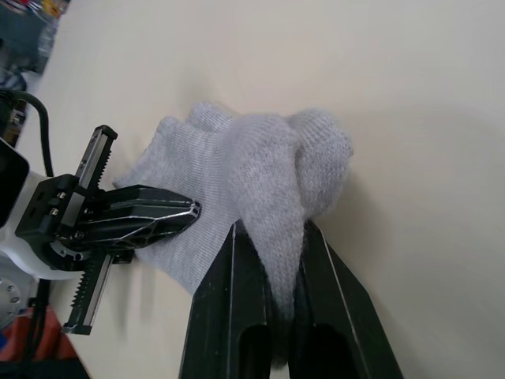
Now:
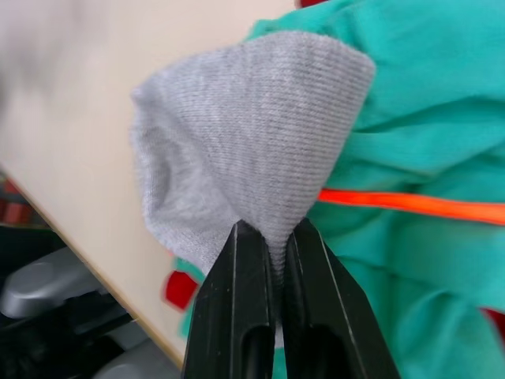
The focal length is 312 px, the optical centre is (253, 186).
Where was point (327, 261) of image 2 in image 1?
on the gripper
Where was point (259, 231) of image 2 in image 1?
moved
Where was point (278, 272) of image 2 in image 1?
moved
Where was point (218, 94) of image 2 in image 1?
moved
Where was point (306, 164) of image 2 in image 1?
moved
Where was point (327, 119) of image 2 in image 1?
moved
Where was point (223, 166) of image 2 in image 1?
moved
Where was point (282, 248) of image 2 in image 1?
moved
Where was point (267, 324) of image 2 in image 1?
on the gripper
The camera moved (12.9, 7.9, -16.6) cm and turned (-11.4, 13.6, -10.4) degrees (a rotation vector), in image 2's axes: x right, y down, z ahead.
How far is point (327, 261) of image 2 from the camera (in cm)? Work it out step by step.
Same point in image 1: it moves with the camera, so can't triangulate
Depth by eye ≈ 6.8 cm
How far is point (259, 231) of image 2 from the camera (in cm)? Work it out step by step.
Same point in image 1: it moved, so can't triangulate
Depth by eye ≈ 7.3 cm
